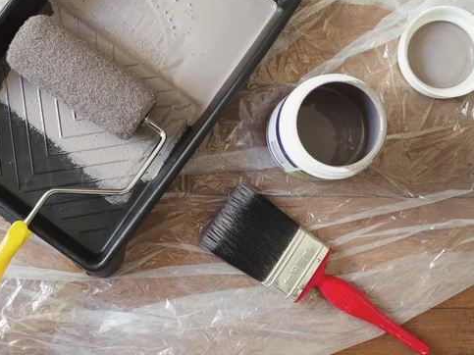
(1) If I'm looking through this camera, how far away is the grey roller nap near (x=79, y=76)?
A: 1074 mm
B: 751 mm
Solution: B: 751 mm
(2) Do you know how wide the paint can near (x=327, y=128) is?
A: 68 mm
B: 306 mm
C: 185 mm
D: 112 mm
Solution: D: 112 mm
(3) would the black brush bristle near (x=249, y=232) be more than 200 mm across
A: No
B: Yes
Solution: A: No
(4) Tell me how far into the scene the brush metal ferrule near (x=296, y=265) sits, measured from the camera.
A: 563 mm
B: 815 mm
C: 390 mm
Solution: B: 815 mm
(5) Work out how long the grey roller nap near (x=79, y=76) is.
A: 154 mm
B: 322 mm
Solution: A: 154 mm
